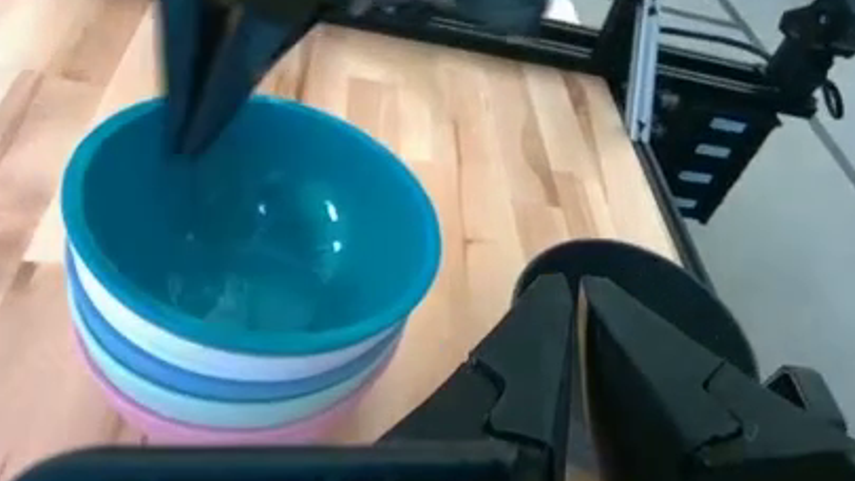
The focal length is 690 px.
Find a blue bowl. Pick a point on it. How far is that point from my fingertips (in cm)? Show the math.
Where the fingertips would meet: at (576, 305), depth ≈ 11.0 cm
Blue bowl: at (260, 243), depth ≈ 33.2 cm
Ahead = object depth - fingertip depth = 33.2 - 11.0 = 22.2 cm
Right of the fingertips ≈ -13.3 cm
Down from the fingertips ≈ 0.9 cm
Total distance = √(ahead² + right² + down²) = √(22.2² + (-13.3)² + 0.9²) = 25.9 cm
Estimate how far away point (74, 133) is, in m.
0.460
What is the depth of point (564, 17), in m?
0.807
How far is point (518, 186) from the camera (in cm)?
56.7
